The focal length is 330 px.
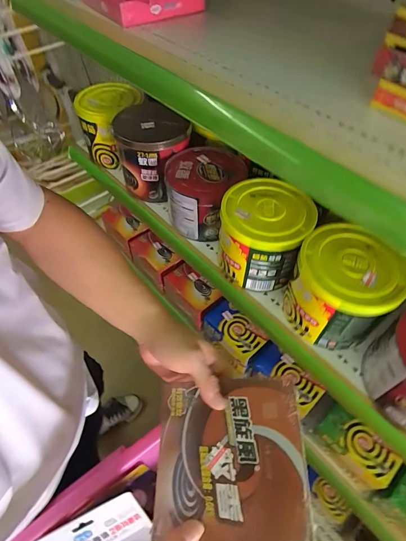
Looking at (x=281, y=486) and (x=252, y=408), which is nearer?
(x=281, y=486)

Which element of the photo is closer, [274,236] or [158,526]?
[158,526]

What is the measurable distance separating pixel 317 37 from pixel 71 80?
1.101 metres

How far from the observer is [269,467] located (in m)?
0.293

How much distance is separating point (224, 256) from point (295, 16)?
441 mm

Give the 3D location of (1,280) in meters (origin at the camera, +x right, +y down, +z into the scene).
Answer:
(-0.174, 0.009, 0.283)

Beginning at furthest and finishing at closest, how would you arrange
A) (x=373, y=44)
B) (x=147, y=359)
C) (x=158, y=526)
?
(x=373, y=44)
(x=147, y=359)
(x=158, y=526)

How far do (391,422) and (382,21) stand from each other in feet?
1.829

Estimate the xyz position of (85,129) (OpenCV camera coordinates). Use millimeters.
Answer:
(-228, -273, 633)

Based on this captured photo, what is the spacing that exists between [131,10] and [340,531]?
122.6 cm

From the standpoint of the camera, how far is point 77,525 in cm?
43.3

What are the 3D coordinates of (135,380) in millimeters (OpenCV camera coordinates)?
(-261, 427, 1268)

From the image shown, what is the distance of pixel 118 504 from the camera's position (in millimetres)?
439

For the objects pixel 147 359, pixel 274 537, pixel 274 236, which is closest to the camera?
pixel 274 537

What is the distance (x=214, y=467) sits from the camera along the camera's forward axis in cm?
30.3

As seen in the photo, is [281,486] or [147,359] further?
[147,359]

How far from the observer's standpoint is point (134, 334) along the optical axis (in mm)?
381

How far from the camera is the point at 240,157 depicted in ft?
1.840

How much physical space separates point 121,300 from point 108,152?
41.2 cm

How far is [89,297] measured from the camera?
38.8cm

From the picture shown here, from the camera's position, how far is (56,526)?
1.407ft

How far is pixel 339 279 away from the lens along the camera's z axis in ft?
1.308

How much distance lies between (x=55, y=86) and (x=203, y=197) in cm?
123.2
